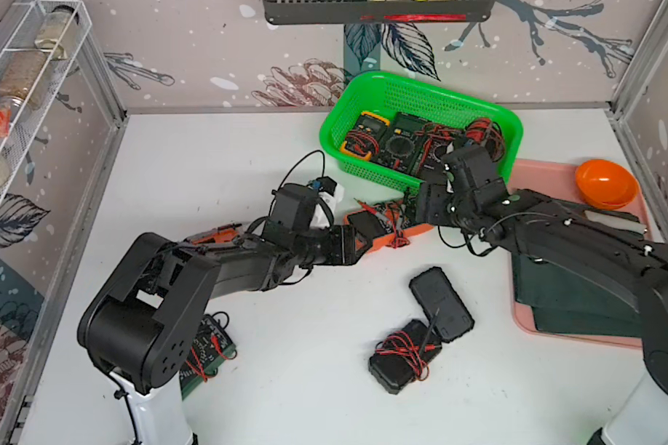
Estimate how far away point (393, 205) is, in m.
1.009
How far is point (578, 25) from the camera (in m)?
1.146
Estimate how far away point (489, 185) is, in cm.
72.4
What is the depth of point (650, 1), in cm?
109.8
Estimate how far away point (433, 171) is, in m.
1.069
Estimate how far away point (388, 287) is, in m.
0.946
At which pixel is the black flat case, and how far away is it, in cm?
(443, 305), 88.7 cm
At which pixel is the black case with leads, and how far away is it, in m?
(403, 356), 0.820 m
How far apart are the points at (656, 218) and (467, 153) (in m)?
0.578
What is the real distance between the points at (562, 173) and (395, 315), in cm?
48.0
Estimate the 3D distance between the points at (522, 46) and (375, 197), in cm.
48.3
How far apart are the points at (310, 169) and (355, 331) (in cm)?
30.8
